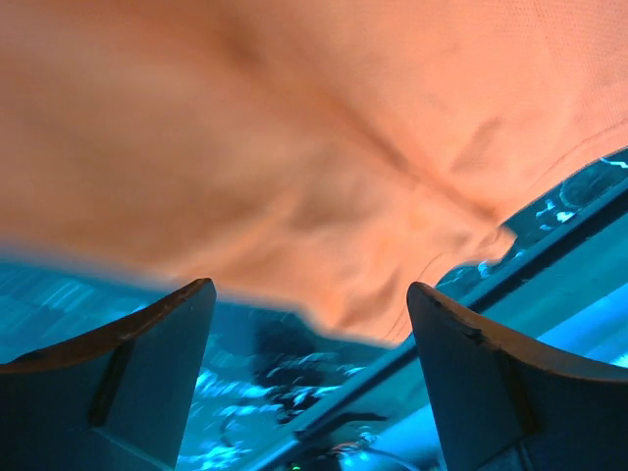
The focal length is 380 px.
distance from the spot at 213,127 to the shirt at 294,147 is roughly thirty-one millimetres
In camera coordinates, the shirt at 294,147 has a depth of one hundred forty-seven millimetres.
The 3D distance between the spot at 143,81 and the spot at 443,127 comes to one hundred twelve millimetres.
From the viewpoint of this photo, the spot at 94,187 is one hundred forty millimetres away.
The distance between the lens and the spot at 443,127 is one hundred fifty-six millimetres.
Looking through the camera, the spot at 135,410 is about eighty-six millimetres away.
Between the spot at 94,187 and the spot at 546,178, the distance is two hundred one millimetres.
